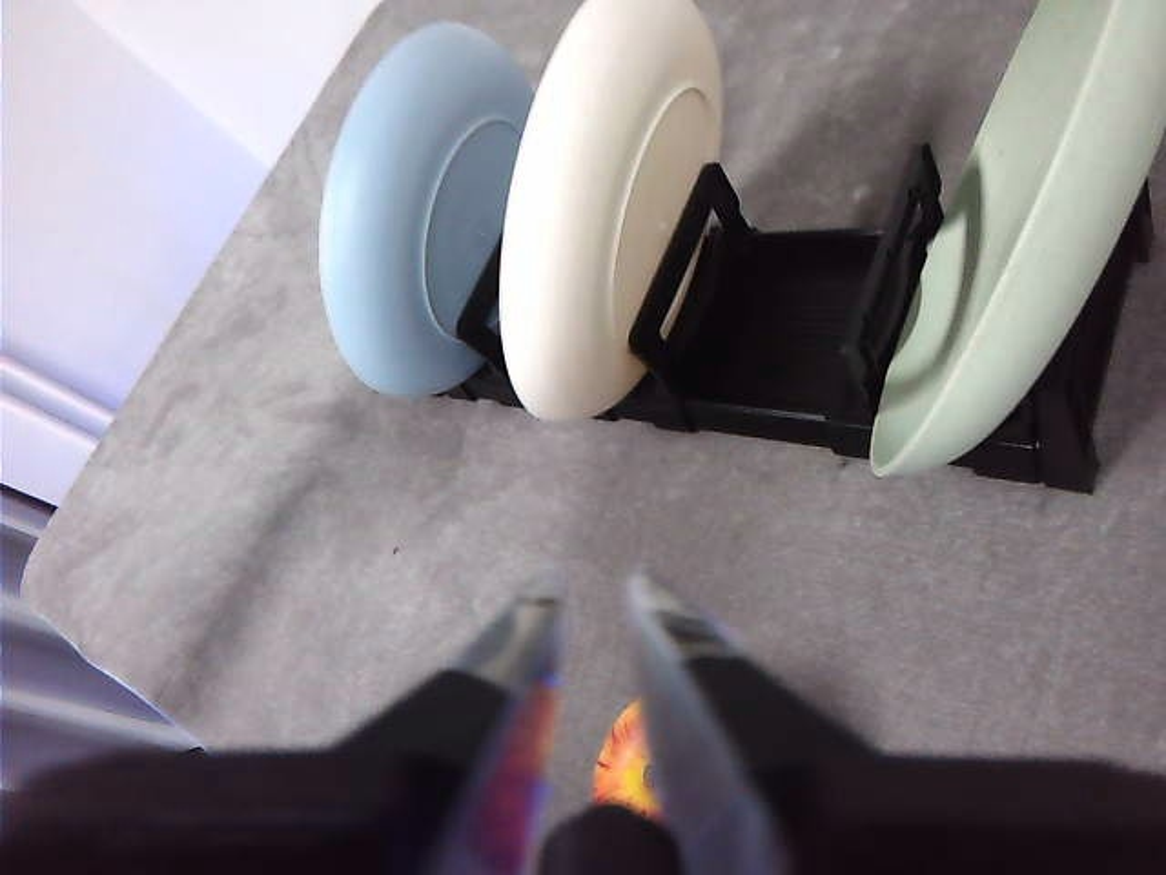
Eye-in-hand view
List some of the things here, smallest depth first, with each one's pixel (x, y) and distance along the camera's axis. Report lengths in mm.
1. cream plate: [1059, 161]; 188 mm
2. cream plate: [625, 115]; 299 mm
3. blue plate: [423, 157]; 390 mm
4. black dish rack: [740, 329]; 431 mm

